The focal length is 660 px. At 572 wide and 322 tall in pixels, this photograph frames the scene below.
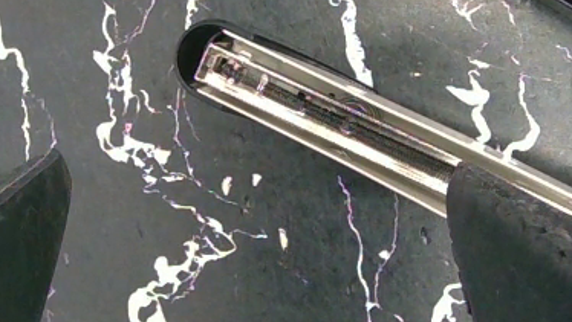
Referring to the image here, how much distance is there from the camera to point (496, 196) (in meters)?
0.122

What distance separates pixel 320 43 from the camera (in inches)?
9.11

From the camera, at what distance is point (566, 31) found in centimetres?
21.3

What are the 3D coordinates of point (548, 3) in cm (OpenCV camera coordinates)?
(8.1, -4.9, 20.3)

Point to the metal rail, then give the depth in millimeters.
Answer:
(346,122), 226 millimeters

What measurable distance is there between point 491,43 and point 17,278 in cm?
16.4

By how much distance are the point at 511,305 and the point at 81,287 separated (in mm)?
201

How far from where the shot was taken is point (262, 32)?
23.5 centimetres

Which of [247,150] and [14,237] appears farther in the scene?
[247,150]

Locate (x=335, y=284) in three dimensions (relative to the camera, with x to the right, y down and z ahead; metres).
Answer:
(0.018, 0.045, 0.248)

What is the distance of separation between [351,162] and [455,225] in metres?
0.084

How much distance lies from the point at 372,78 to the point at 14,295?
0.145 m

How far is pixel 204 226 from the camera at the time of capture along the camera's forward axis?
0.255 m

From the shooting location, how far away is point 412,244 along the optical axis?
0.239 meters

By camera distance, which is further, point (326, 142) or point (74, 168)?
point (74, 168)

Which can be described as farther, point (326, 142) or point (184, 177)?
point (184, 177)

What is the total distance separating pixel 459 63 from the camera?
0.731 feet

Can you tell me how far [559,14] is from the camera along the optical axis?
8.37 inches
